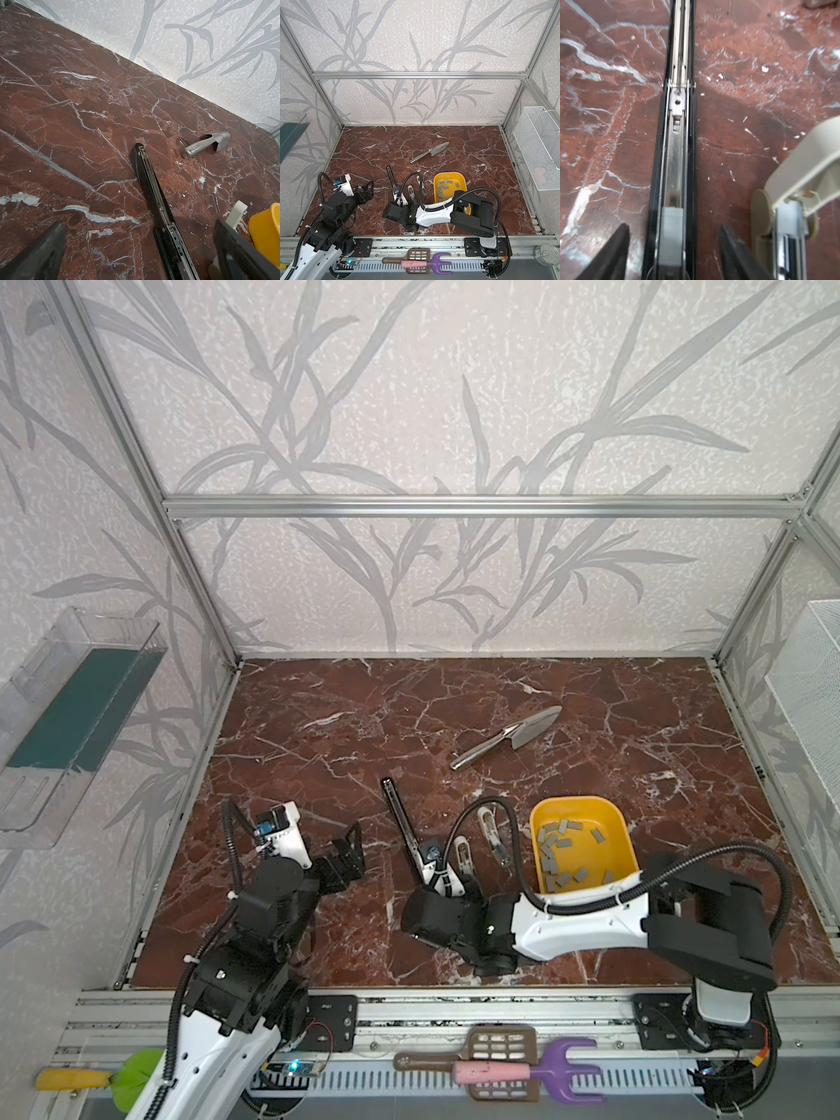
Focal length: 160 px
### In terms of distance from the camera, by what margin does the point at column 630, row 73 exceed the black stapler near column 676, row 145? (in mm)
45 millimetres

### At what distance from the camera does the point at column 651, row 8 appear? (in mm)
176 millimetres

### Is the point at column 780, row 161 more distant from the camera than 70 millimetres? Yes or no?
Yes

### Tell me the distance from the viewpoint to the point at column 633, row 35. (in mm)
162 millimetres

